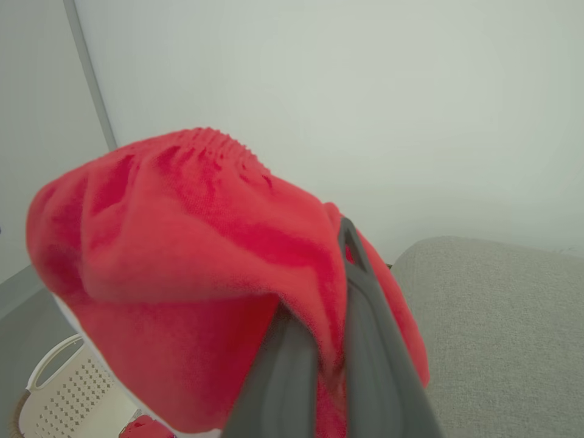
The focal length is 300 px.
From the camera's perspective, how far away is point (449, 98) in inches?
22.91

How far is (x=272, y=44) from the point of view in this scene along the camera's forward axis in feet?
2.162

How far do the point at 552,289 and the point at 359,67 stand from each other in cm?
52.5

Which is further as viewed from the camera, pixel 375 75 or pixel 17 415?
pixel 375 75

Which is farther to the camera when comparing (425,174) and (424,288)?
(425,174)

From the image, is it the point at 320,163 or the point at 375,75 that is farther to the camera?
the point at 320,163

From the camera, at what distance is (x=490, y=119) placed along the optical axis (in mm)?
572

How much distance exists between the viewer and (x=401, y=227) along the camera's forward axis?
778 mm

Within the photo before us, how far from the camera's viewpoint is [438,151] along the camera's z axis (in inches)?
25.32

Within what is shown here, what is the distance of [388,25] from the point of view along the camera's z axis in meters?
0.556

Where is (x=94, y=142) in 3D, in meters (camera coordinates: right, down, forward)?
(-0.610, -0.239, 0.960)

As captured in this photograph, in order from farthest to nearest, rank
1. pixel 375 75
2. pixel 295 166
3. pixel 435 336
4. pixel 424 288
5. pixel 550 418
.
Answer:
pixel 295 166, pixel 375 75, pixel 424 288, pixel 435 336, pixel 550 418

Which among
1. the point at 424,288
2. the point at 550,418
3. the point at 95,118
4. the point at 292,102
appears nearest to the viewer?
the point at 550,418

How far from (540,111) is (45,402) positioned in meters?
1.006

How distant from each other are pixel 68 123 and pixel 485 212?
3.738 feet

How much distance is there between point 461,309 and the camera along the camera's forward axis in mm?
342

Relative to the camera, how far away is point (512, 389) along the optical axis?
255mm

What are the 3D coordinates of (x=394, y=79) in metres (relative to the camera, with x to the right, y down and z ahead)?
(0.213, -0.290, 0.602)

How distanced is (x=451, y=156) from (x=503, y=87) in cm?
16.2

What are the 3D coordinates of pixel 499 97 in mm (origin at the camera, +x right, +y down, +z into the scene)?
(406, -239, 546)

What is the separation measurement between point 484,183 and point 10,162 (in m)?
1.136

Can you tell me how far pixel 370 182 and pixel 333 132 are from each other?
0.499 ft

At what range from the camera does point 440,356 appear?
30.1 cm
